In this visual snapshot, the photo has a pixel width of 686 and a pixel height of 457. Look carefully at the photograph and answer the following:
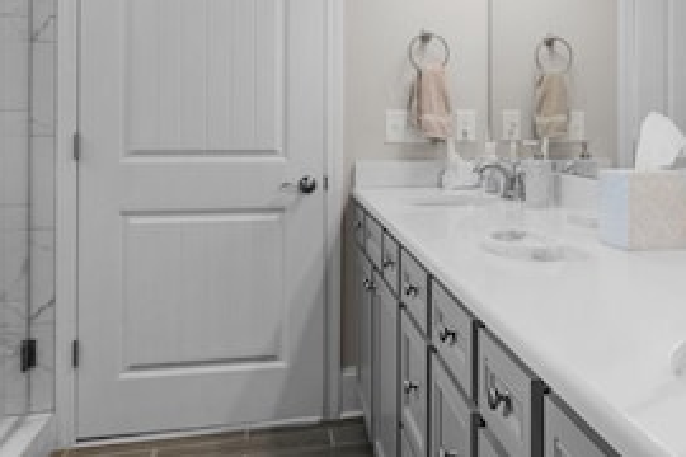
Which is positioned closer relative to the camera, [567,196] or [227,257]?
[567,196]

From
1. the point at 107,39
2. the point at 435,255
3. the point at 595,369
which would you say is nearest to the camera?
the point at 595,369

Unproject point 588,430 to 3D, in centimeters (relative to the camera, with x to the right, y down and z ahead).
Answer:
(25, 20, 77)

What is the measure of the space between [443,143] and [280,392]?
3.52ft

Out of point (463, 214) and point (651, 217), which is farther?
point (463, 214)

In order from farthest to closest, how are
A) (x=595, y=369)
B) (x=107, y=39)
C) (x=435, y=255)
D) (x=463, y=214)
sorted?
(x=107, y=39)
(x=463, y=214)
(x=435, y=255)
(x=595, y=369)

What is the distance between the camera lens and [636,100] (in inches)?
69.6

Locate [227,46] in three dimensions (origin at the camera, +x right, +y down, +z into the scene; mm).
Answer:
(-393, -652, 2813)

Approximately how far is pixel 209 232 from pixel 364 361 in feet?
2.46

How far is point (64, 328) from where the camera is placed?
2.91 meters

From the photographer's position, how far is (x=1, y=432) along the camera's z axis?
2.77 meters

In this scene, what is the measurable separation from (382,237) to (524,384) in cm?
124

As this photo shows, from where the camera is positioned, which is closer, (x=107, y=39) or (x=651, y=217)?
(x=651, y=217)

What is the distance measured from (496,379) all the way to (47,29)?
2.27 m

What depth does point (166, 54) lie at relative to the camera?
2.81m

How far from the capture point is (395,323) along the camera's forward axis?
1.93 m

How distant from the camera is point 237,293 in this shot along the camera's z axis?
292cm

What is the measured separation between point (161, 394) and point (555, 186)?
155 cm

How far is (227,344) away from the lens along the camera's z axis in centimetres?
295

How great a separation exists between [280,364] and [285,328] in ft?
0.42

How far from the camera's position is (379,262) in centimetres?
223

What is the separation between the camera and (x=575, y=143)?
2.21 m

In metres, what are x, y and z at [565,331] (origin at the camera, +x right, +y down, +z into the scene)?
(0.28, 0.13, 0.95)
